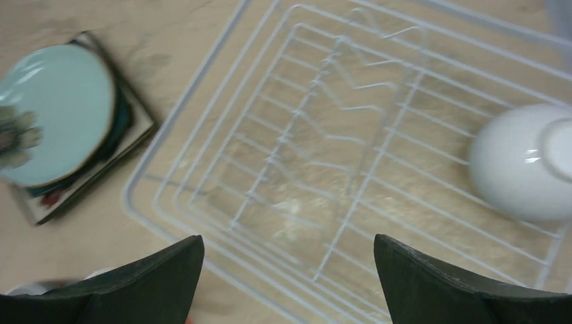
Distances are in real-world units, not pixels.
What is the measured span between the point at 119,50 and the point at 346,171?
1.277 ft

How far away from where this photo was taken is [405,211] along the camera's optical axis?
33.6 cm

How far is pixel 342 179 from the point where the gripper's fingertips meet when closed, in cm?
21.9

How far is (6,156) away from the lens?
38.8cm

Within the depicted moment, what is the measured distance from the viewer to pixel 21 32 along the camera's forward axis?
48.3cm

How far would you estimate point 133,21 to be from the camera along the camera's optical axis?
0.452 m

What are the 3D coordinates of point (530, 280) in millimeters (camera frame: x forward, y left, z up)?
(303, -251, -120)

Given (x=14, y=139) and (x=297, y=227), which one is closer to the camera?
(x=297, y=227)

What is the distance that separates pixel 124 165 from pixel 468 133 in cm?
44.6

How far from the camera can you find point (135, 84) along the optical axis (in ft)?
1.402

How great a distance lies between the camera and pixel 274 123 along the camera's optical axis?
38.1 cm

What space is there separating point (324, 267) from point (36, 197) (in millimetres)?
396

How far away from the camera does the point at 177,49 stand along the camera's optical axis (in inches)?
16.91

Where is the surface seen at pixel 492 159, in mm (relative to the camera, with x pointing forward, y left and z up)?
(271, -188, 6)

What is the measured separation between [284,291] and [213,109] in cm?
25.1

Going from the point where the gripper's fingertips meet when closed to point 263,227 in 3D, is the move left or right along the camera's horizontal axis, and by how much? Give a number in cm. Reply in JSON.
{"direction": "left", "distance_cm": 3.2}

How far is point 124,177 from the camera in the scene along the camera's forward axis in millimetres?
400

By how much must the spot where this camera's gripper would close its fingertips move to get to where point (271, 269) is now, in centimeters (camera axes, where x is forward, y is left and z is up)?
(20.0, 2.1, -8.7)

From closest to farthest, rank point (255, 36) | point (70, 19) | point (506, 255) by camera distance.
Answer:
point (506, 255) → point (255, 36) → point (70, 19)

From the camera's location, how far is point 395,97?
14.29 inches

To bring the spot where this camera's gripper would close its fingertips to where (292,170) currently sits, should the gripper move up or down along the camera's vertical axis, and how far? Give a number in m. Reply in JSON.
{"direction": "up", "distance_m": 0.030}

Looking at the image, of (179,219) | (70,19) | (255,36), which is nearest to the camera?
(179,219)

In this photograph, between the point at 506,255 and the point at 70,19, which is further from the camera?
the point at 70,19

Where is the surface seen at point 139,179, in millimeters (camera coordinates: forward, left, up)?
(395, 206, -19)

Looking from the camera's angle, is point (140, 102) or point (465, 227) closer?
point (465, 227)

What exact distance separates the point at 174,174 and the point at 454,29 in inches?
16.18

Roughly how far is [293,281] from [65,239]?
31.6 centimetres
